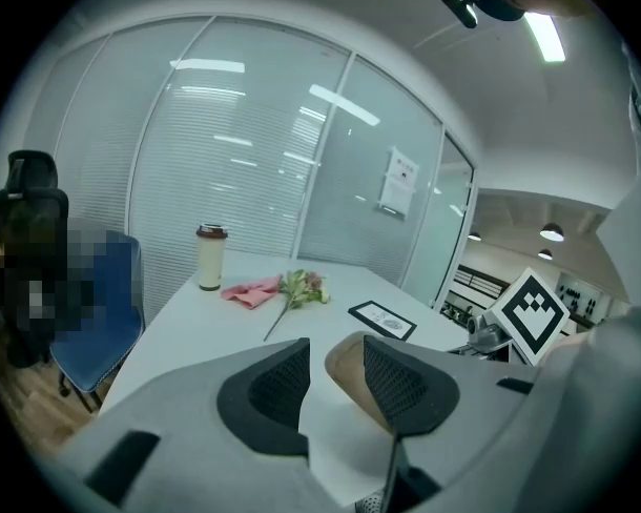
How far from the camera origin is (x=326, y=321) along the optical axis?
16.83 inches

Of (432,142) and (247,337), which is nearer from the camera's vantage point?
(247,337)

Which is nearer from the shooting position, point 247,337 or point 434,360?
point 434,360

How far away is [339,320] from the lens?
1.455 feet

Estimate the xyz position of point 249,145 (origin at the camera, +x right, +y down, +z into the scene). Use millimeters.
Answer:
(-394, -605, 736)

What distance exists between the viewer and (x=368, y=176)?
39.74 inches

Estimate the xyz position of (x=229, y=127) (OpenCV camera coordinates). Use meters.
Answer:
(-0.503, -0.699, 0.669)

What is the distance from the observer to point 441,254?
5.251ft

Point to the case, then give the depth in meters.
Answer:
[348, 372], 0.139 meters

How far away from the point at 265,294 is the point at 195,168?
80.3 cm

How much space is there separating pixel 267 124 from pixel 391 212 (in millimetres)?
1038

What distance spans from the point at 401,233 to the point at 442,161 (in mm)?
984

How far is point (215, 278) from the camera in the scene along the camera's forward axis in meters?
0.424

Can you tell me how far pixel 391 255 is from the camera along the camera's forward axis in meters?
1.284

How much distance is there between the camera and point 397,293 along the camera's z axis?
2.500ft

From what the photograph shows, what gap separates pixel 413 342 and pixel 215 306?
55.4 cm

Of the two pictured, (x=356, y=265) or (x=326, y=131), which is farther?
(x=356, y=265)

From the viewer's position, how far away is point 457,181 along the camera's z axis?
4.592 ft
